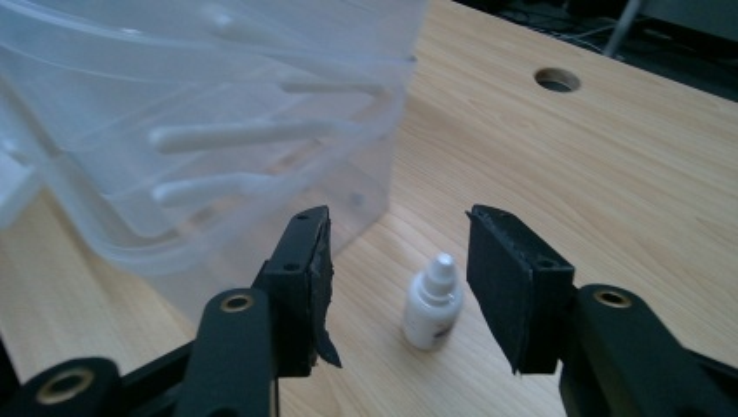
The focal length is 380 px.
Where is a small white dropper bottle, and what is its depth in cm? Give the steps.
Location: (432, 303)
Endpoints: (408, 296), (459, 305)
Apparent span = √((459 - 408)² + (305 - 296)²) = 52 px
True span ≈ 2.7 cm
Distance from the camera = focal length · true span / apparent span = 380 · 2.7 / 52 = 19.7 cm
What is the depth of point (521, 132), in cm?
36.1
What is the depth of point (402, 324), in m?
0.232
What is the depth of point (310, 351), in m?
0.076
